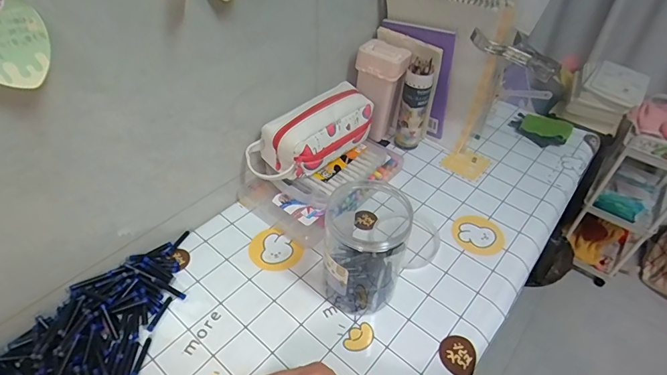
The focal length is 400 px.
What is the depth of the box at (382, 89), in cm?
74.5
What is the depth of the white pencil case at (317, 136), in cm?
63.3
